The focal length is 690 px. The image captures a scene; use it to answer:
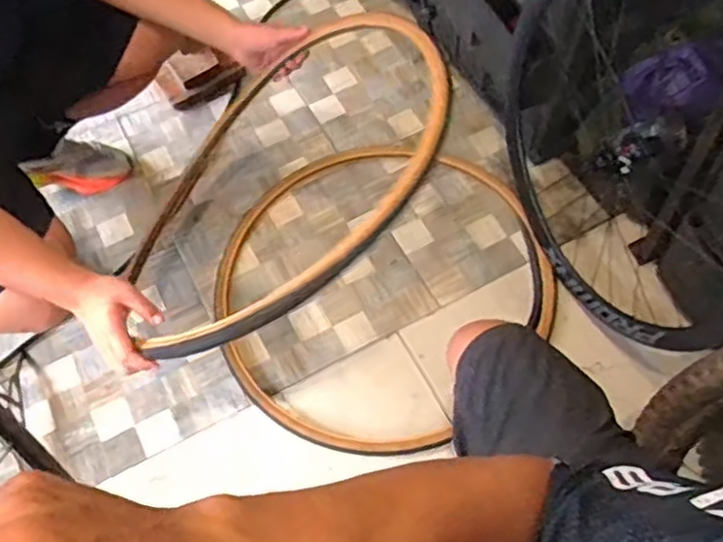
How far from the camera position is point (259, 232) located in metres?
1.403

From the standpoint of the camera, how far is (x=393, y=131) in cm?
152.5

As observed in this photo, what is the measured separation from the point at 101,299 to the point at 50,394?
44.3 cm

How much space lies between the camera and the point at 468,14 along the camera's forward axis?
1.370 meters

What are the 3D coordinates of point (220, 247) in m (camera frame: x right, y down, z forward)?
(-0.286, -0.047, 1.409)

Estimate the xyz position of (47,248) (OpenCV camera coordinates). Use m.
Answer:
(-0.425, -0.030, 0.941)

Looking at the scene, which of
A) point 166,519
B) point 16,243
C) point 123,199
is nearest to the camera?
point 166,519

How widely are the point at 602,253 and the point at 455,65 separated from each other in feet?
1.942

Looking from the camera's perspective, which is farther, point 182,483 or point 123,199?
point 123,199

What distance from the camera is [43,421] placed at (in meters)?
1.242

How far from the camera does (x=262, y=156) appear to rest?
1556mm

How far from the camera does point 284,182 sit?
147.1 cm

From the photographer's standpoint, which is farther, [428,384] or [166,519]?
[428,384]

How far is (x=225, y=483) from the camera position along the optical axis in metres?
1.204

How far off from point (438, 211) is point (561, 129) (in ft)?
0.930

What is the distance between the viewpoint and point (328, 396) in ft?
4.070

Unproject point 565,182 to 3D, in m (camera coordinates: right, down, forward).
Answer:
(0.423, -0.183, 1.424)

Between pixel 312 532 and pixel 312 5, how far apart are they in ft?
5.381

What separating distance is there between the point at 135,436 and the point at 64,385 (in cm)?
18.1

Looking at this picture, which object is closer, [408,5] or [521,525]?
[521,525]

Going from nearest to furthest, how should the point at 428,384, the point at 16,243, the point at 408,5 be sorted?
the point at 16,243, the point at 428,384, the point at 408,5

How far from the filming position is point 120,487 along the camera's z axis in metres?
1.172

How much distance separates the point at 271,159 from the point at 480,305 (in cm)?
58.9
